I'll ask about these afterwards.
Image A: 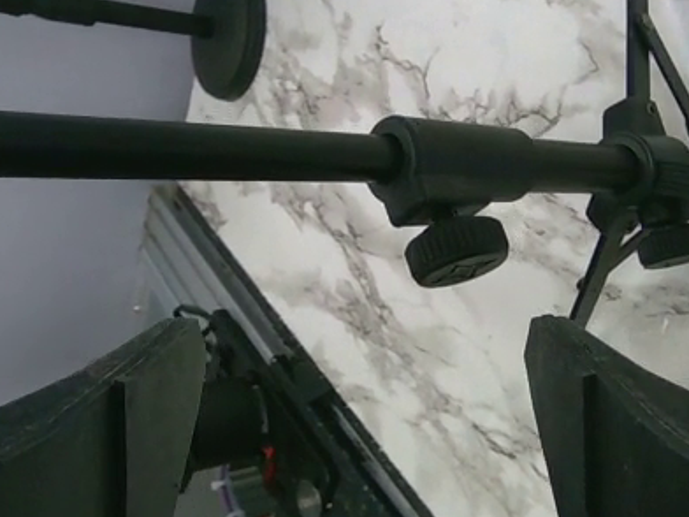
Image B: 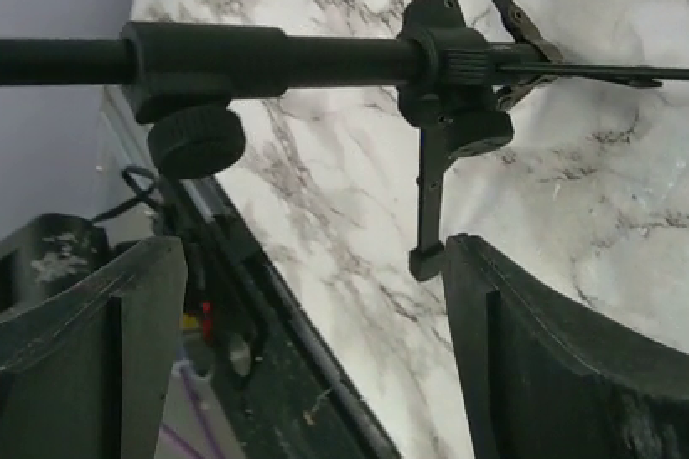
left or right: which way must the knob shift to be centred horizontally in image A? left
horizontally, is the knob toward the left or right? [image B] left
